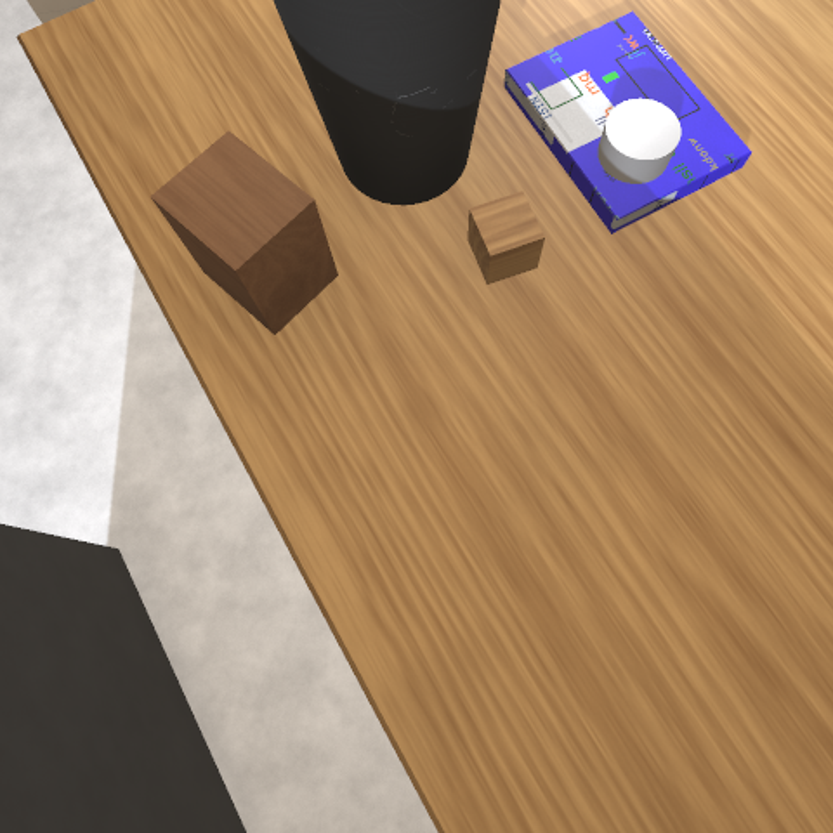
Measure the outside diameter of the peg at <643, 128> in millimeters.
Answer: Approx. 28 mm.
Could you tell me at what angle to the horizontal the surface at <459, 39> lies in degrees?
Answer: Approx. 84 deg.
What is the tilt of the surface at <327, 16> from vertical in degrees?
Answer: Approx. 6 deg.
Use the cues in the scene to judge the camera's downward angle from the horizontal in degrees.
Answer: Approx. 72 deg.
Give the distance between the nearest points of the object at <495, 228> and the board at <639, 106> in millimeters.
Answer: Approx. 30 mm.
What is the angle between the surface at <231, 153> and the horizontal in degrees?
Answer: Approx. 0 deg.
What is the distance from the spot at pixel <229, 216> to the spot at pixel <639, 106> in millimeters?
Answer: Approx. 155 mm.
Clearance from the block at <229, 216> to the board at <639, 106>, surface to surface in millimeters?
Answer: Approx. 101 mm.
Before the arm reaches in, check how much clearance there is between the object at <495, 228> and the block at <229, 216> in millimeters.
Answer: Approx. 52 mm.
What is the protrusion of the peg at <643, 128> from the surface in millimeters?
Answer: Approx. 14 mm.
